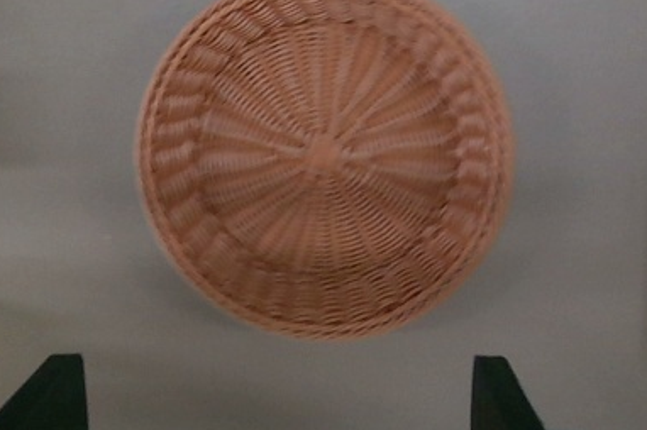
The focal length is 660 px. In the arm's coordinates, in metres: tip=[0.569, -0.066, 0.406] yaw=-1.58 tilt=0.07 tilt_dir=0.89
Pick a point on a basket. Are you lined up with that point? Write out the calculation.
Basket: pixel (324, 156)
Going straight down, the gripper lands at: (343, 160)
Gap right in the picture ≈ -0.016 m
Gap up in the picture ≈ 0.004 m
Picture right, in the arm's axes = (cos(yaw), sin(yaw)) = (cos(-1.58), sin(-1.58)) = (-0.009, -1.000)
Picture up, in the arm's axes = (-sin(yaw), cos(yaw)) = (1.000, -0.009)
Move = gap right * picture right + gap up * picture up = -0.016 * (-0.009, -1.000) + 0.004 * (1.000, -0.009) = (0.004, 0.016) m
Target = tip + move = (0.569, -0.066) + (0.004, 0.016) = (0.573, -0.050) m
Length of the move = sqrt(0.004^2 + 0.016^2) = 0.016 m
Lined up (within 0.02 m)? 0.016 < 0.02, so yes
